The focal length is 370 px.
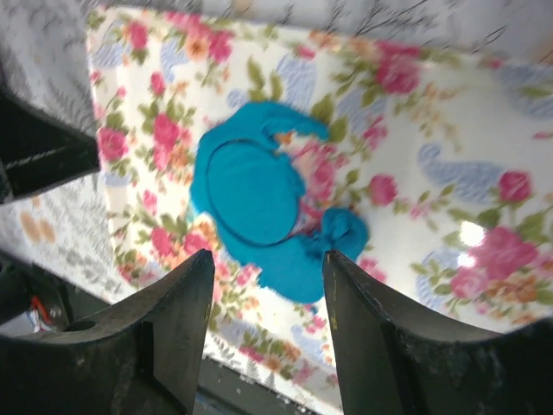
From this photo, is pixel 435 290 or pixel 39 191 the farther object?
pixel 39 191

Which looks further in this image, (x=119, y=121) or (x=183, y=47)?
(x=119, y=121)

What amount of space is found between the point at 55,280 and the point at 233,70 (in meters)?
0.38

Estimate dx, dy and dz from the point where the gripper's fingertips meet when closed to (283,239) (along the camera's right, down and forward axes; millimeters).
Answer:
(8, -1, 71)

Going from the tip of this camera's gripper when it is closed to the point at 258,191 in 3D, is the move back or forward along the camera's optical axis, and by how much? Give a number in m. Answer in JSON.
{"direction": "forward", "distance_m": 0.069}

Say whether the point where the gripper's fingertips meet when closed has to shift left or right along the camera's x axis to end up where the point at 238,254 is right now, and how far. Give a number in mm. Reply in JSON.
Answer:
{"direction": "left", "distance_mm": 21}

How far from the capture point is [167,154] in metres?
0.26

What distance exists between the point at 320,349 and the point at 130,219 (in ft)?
0.60

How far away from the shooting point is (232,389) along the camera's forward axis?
1.059 feet

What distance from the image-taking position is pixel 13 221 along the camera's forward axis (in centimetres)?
45.5

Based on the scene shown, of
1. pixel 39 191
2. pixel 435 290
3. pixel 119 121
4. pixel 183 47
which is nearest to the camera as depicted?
pixel 435 290

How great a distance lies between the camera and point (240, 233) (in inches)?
9.33

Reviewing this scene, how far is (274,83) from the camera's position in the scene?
0.19 m

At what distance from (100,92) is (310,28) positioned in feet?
0.52

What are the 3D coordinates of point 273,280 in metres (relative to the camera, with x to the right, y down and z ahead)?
(-0.002, 0.046, 0.237)

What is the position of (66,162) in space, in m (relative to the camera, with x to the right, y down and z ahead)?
(-0.147, -0.032, 0.258)

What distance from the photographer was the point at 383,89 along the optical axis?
16.6cm

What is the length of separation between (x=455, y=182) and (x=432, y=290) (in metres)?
0.06

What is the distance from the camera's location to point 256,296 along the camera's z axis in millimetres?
259

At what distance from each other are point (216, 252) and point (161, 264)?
0.234 ft

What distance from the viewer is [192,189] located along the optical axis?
0.25 m

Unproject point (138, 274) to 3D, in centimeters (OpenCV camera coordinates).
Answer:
(-12.0, 5.8, 32.2)

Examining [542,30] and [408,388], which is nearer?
[408,388]

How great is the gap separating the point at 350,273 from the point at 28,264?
507 millimetres

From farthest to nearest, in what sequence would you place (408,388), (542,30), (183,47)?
(183,47), (542,30), (408,388)

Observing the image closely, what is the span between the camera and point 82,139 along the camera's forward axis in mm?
263

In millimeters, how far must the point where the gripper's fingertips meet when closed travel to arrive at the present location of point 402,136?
82
